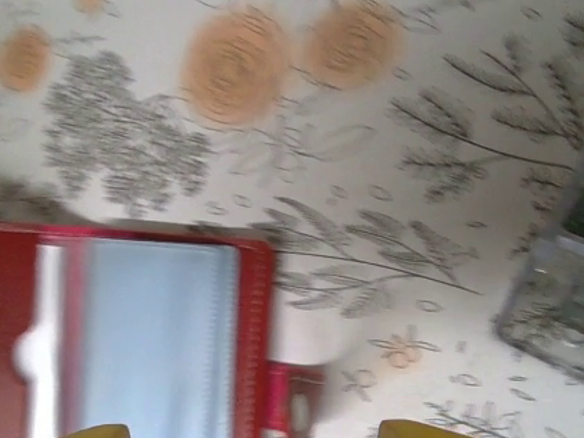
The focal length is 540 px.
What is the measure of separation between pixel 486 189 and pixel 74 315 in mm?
149

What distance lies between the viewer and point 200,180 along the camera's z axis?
0.195 meters

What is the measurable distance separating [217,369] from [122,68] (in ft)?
0.398

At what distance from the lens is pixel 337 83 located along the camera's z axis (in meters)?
0.177

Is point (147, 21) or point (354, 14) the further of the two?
point (147, 21)

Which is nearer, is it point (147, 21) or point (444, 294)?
point (444, 294)

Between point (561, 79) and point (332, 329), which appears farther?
point (332, 329)

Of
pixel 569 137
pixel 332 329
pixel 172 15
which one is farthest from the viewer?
pixel 172 15

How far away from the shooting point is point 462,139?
163 mm

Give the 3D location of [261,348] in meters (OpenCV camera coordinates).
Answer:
(-0.010, 0.043, 0.177)

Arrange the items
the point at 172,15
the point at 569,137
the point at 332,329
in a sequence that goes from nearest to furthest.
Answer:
the point at 569,137
the point at 332,329
the point at 172,15

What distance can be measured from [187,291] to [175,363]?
25 millimetres

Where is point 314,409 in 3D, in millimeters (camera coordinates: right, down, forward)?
(7, 62, 173)

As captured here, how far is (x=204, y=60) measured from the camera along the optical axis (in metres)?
0.196

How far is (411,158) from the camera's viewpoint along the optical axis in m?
0.168

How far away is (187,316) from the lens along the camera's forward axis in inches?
7.11

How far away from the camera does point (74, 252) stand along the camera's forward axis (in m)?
0.200

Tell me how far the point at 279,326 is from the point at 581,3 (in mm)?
127

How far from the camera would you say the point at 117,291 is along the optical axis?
19.0 cm

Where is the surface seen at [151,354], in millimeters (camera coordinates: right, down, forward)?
(-49, 47, 184)

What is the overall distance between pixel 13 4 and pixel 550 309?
244 mm

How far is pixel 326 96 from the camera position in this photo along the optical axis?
179 mm
